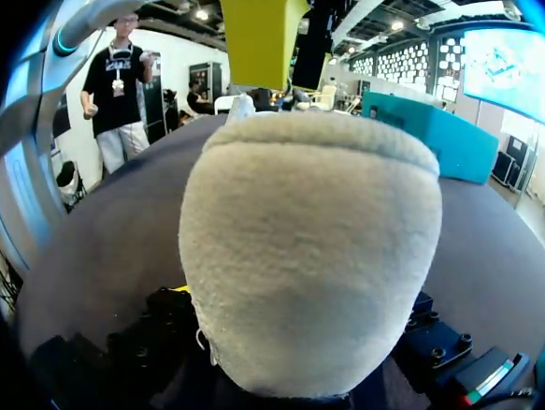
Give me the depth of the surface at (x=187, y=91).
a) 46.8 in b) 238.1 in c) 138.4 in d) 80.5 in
c
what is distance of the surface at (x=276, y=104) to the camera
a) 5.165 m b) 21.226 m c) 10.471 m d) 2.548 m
d
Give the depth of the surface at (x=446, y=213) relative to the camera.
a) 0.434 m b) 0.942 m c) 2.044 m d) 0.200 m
d
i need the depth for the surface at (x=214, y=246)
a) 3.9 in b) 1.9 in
b
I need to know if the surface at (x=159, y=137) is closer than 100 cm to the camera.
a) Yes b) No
b
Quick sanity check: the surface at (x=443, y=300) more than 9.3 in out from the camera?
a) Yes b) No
b
